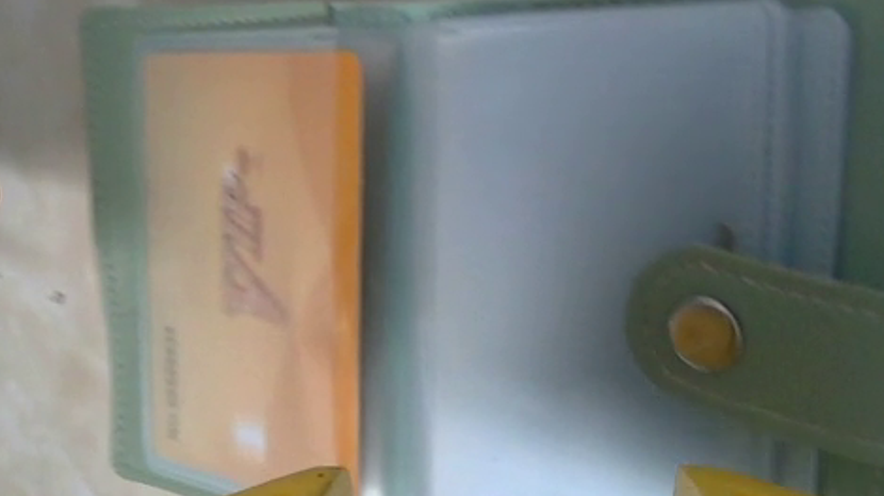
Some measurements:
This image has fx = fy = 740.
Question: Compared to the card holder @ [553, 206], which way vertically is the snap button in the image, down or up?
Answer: down

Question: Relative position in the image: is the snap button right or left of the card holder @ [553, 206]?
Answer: right

